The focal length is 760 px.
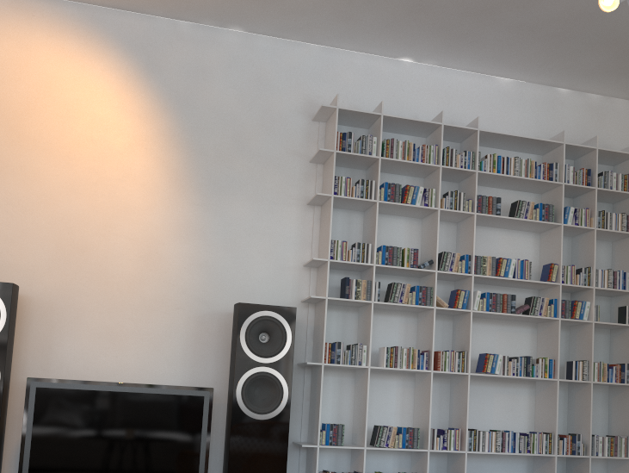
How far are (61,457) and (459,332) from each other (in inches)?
81.7

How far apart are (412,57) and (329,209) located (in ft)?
3.44

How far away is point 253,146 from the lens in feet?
13.3

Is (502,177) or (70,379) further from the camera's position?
(502,177)

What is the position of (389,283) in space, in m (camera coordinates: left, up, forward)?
(-0.40, -0.25, 4.07)

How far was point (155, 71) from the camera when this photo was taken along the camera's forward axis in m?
3.99

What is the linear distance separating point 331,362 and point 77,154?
1.60 m

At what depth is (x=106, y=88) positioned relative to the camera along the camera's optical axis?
12.9 feet

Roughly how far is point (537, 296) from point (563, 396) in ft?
1.91

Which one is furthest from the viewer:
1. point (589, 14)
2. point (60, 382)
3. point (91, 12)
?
point (91, 12)

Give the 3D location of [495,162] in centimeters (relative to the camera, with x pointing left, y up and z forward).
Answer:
(-97, 39, 412)

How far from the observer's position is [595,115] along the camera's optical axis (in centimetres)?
457

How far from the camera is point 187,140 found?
3963 millimetres

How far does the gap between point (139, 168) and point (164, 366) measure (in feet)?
3.26

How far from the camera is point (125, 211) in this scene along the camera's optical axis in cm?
382

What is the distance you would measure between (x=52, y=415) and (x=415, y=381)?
182cm

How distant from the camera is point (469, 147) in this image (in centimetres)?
419

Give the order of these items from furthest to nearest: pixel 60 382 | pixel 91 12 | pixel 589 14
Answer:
1. pixel 91 12
2. pixel 589 14
3. pixel 60 382

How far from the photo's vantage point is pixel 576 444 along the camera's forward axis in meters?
3.93

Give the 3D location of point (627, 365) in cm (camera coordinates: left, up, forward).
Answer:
(-172, -71, 408)

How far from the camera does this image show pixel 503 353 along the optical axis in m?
4.15
